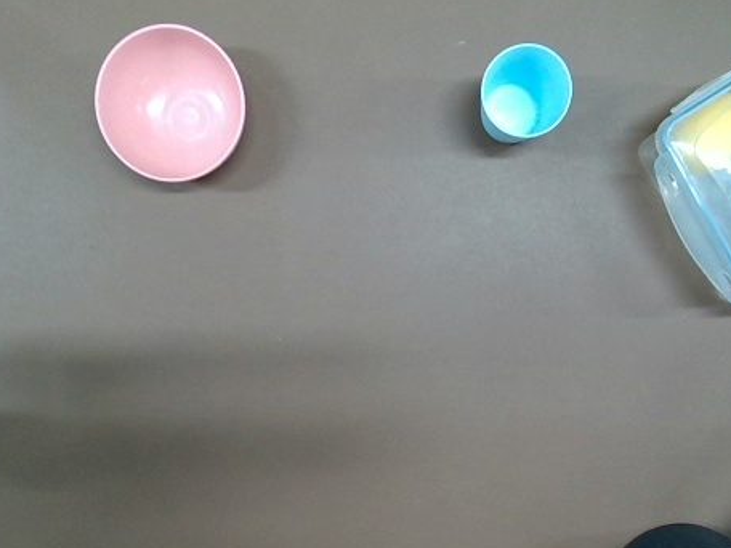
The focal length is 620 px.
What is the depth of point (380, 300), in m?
0.621
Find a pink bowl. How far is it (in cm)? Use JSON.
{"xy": [167, 87], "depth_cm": 57.7}
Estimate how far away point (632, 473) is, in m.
0.645
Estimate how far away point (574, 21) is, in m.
0.579
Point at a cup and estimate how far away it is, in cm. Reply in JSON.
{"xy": [528, 82], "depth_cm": 57.3}
